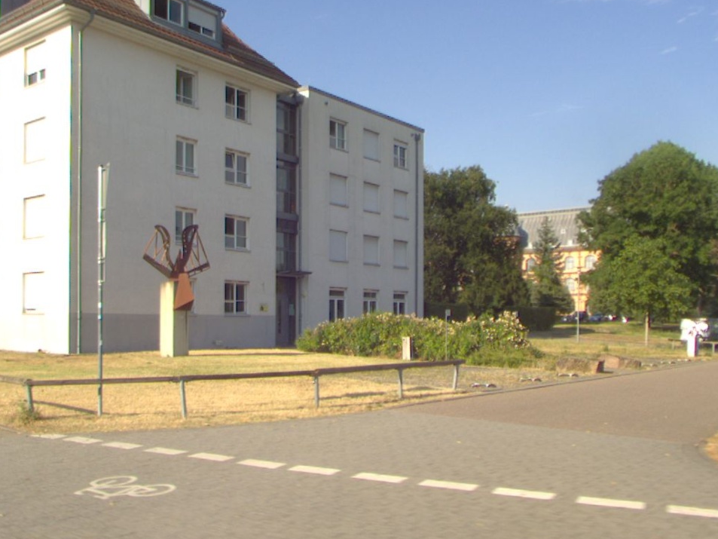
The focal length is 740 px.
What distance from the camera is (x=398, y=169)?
42050 millimetres

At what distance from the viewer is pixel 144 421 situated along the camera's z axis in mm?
10493

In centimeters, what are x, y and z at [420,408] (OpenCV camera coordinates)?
(108, 241, 1340)

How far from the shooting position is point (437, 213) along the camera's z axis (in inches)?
3032

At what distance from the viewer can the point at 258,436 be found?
9537 millimetres

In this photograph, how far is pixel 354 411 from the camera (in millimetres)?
12813

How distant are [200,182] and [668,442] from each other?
23.0m

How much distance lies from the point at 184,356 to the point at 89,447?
16.1 m

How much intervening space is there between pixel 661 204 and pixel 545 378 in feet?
168

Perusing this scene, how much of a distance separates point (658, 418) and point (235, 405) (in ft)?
23.8

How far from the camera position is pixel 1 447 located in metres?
8.45

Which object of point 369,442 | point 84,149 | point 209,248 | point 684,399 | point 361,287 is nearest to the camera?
point 369,442

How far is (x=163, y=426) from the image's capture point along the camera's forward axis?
1038 cm

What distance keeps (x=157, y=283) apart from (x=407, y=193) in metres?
18.8

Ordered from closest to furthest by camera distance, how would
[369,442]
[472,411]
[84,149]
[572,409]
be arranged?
[369,442]
[472,411]
[572,409]
[84,149]

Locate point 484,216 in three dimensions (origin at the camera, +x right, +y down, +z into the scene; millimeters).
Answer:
(12184, -4887, 74192)

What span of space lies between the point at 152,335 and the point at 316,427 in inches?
729

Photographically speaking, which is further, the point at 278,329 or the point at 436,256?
the point at 436,256

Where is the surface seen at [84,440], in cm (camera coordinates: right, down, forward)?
(-348, 208, 904)

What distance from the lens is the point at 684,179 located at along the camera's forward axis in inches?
2871

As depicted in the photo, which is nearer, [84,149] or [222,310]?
[84,149]

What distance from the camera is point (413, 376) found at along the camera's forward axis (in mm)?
20872

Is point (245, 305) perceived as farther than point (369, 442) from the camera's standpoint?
Yes
